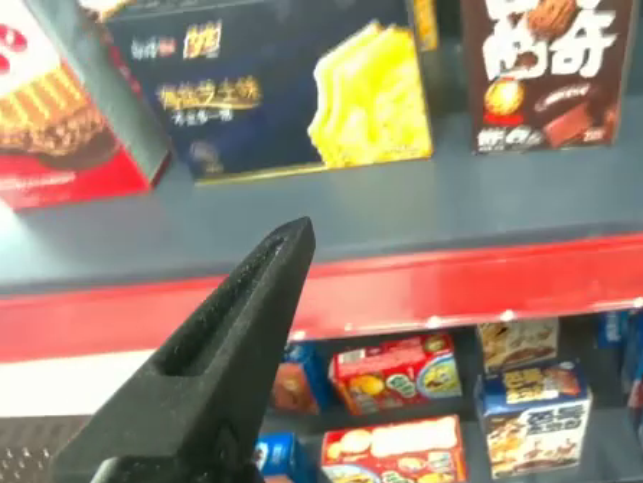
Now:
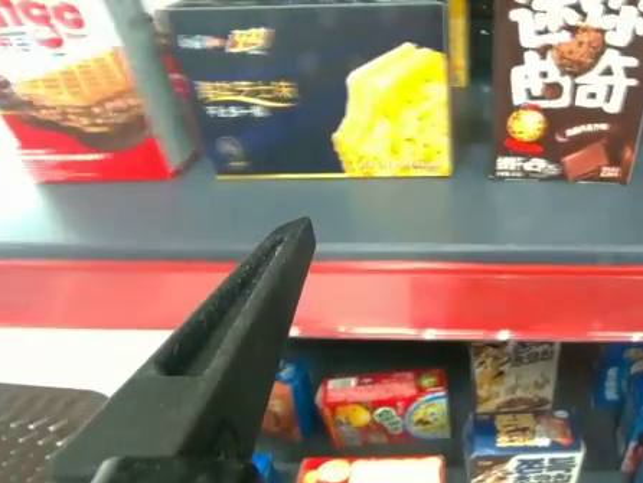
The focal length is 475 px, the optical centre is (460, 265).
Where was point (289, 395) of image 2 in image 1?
[301, 374]
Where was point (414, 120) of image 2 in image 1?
[388, 104]
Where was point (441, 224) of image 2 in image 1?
[430, 211]
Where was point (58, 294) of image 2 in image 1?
[60, 326]
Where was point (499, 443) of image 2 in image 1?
[509, 400]
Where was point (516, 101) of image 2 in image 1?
[491, 75]
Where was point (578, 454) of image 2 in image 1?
[586, 402]
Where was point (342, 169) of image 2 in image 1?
[322, 161]
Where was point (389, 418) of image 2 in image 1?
[402, 384]
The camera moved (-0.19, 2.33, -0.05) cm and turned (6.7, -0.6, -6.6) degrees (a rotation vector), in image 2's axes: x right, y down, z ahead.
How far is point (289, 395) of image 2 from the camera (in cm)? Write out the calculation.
In image 1: (301, 374)
Lens distortion: small
Without the rotation = (301, 374) rotated by (-6.7, 0.6, 6.6) degrees = (286, 414)
Disparity in y = 414 - 395 = 19 px
Pixels from centre = 414 - 265 = 149 px
Depth = (focal length · move down - pixels from centre · move ahead) / disparity = (475 · 2.33 - 149 · (-0.05)) / 19 = (1106.75 - (-7.45)) / 19 = 1114.2 / 19 = 58.6 cm
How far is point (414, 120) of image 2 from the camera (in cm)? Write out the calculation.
In image 1: (388, 104)
Lens distortion: small
Without the rotation = (388, 104) rotated by (-6.7, 0.6, 6.6) degrees = (411, 157)
Disparity in y = 157 - 120 = 37 px
Pixels from centre = 157 - 265 = -108 px
Depth = (focal length · move down - pixels from centre · move ahead) / disparity = (475 · 2.33 - (-108) · (-0.05)) / 37 = (1106.75 - 5.4) / 37 = 1101.35 / 37 = 29.8 cm
